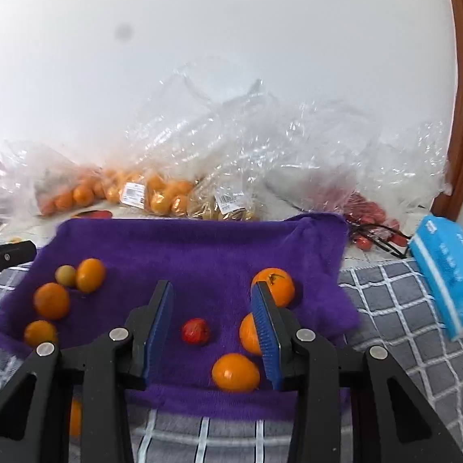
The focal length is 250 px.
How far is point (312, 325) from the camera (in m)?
0.195
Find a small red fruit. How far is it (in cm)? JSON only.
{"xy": [195, 331], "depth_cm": 20.0}
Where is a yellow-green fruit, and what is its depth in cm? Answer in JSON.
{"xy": [66, 274], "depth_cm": 25.0}
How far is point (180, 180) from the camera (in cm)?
39.9
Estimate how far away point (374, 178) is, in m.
0.342
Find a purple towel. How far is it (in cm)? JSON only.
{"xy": [199, 245], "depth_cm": 31.1}
